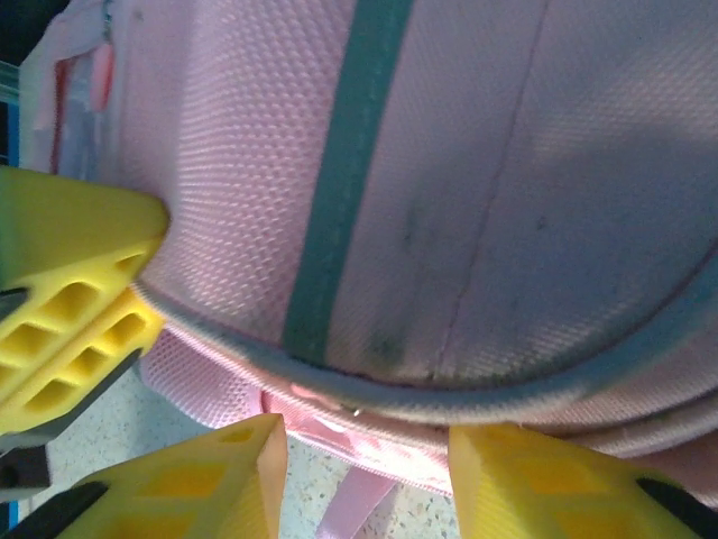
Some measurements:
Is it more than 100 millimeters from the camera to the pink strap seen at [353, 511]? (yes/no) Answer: Yes
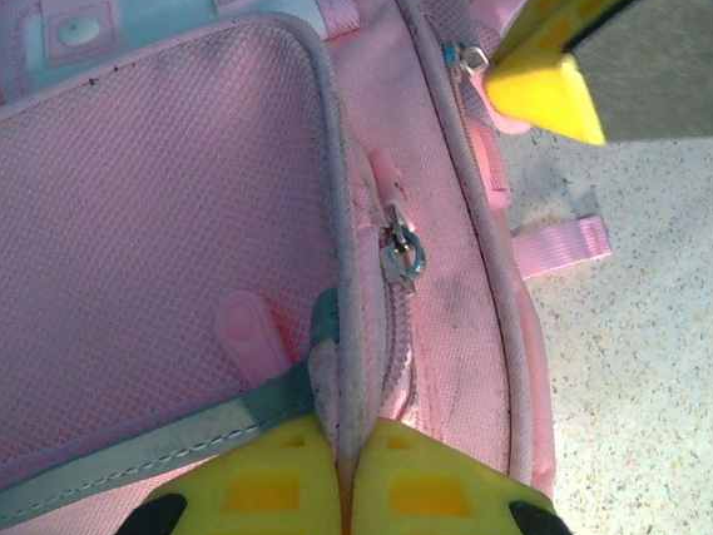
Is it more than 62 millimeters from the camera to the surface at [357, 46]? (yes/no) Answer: Yes
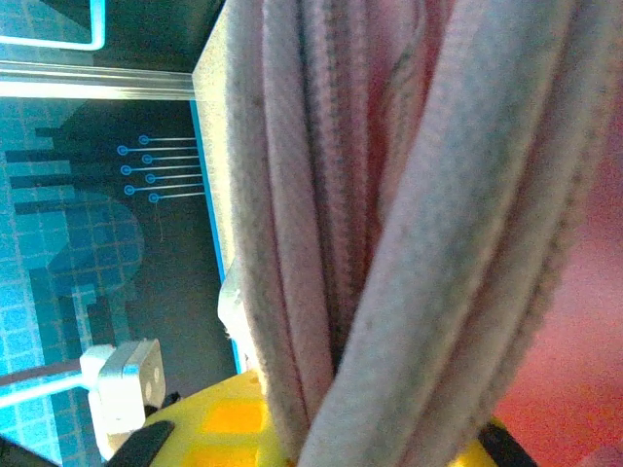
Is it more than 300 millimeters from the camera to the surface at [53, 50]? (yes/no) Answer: Yes
